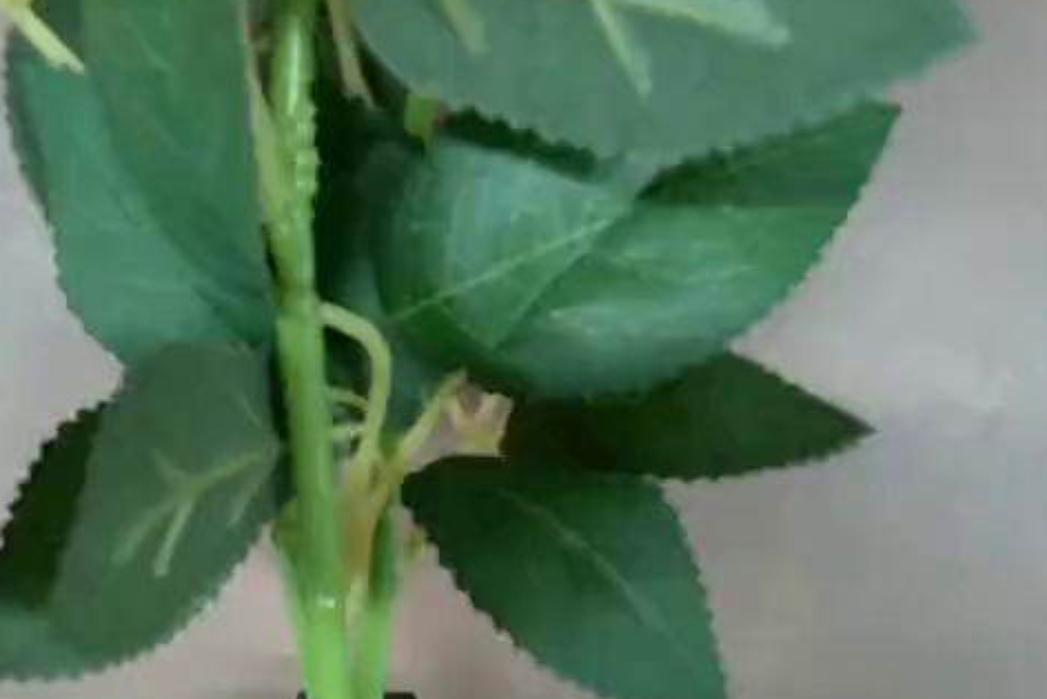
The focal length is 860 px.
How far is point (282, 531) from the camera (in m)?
0.113
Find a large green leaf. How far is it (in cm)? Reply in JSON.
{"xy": [726, 420], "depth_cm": 12.3}
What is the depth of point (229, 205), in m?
0.095
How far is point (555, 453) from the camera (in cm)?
12.5
